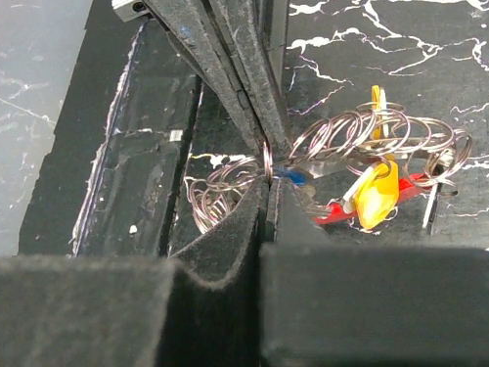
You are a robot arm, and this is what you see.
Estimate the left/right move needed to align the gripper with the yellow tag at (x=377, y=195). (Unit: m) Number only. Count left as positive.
-0.043

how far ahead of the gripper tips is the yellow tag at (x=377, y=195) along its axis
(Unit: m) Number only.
0.011

